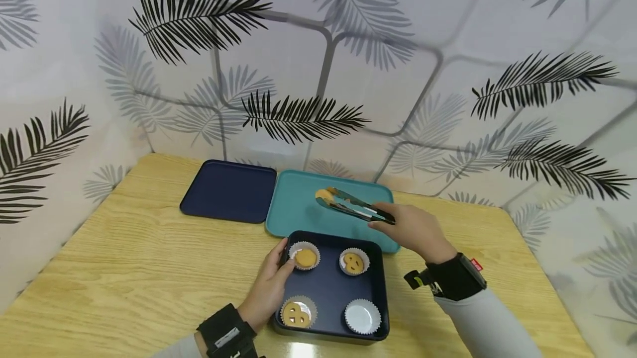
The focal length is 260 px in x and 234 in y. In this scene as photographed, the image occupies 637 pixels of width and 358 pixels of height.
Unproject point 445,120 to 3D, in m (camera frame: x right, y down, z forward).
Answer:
(0.259, -0.133, 0.520)

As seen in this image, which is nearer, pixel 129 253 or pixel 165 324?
pixel 165 324

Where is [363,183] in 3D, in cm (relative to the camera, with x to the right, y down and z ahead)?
(12.4, 1.3, 69.1)

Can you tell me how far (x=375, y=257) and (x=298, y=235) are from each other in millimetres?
158

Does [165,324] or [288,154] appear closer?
[165,324]

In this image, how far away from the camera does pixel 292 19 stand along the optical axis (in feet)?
1.329

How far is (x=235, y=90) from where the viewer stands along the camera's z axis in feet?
1.656

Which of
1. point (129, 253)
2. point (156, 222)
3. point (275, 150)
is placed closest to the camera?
point (129, 253)

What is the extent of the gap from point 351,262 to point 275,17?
1.653 feet

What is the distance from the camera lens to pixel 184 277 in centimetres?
45.3

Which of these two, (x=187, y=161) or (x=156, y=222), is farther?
(x=187, y=161)

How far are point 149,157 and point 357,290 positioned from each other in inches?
23.73

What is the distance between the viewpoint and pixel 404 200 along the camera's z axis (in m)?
0.697

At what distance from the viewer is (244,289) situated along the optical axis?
0.455 metres

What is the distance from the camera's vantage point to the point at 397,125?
1.781 ft

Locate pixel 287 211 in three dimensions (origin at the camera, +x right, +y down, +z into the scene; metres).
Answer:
(-0.069, 0.081, 0.592)

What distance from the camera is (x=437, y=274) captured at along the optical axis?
380 millimetres

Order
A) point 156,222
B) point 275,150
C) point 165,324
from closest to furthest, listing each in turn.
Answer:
1. point 165,324
2. point 156,222
3. point 275,150

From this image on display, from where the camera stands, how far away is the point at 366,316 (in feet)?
1.439

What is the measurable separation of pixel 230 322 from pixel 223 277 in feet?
0.397

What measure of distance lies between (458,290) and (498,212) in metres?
0.478

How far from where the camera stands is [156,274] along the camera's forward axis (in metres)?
0.451

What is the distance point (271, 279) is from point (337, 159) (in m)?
0.353
